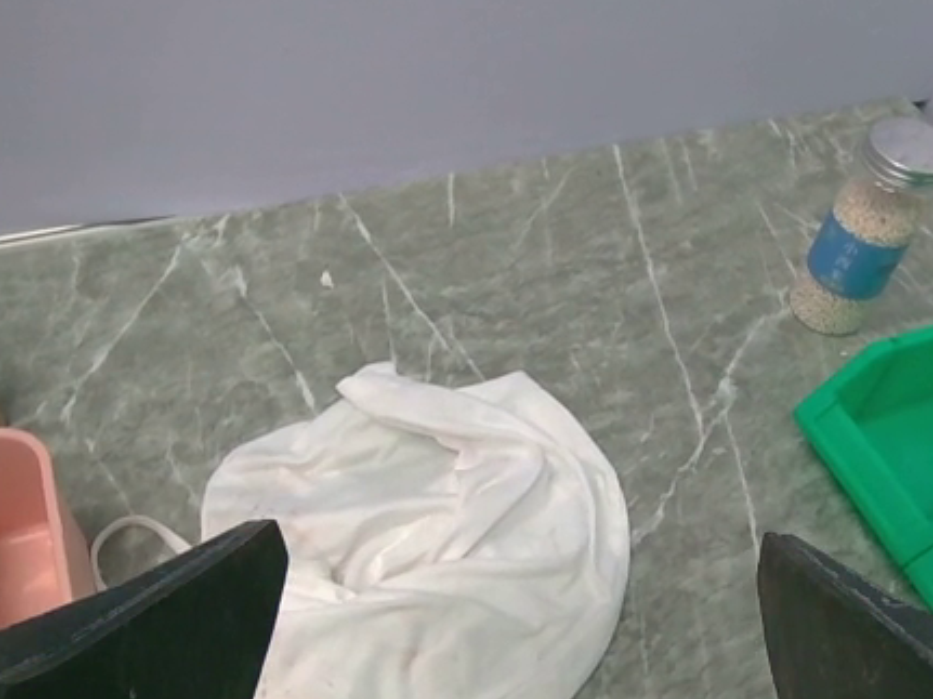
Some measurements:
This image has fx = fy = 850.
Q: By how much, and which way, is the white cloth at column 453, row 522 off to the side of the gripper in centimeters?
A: 5.2 left
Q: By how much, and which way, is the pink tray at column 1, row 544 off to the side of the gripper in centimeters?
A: 30.0 left
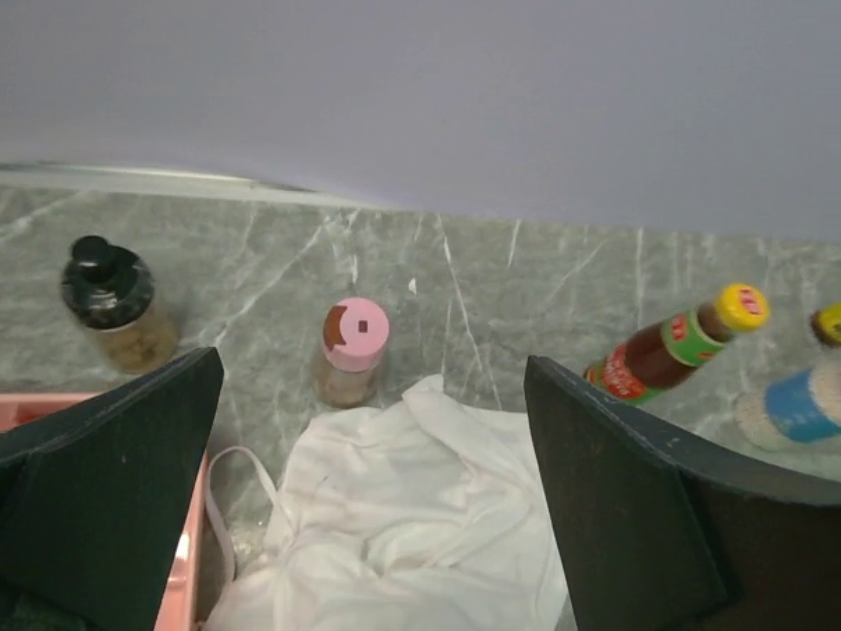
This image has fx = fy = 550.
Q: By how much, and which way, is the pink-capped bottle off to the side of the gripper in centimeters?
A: 2.2 left
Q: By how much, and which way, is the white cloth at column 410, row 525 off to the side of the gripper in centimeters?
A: 1.8 right
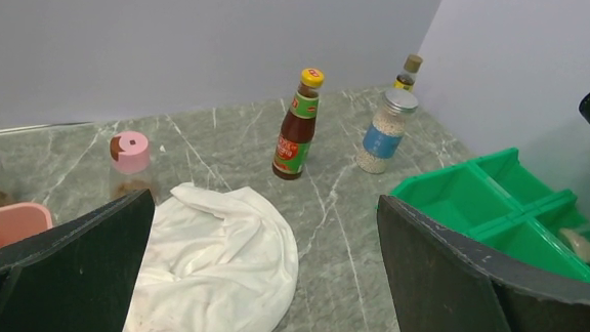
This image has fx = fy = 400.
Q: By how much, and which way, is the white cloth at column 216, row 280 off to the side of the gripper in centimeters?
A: 7.2 left
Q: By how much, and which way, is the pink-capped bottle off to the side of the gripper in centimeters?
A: 19.0 left
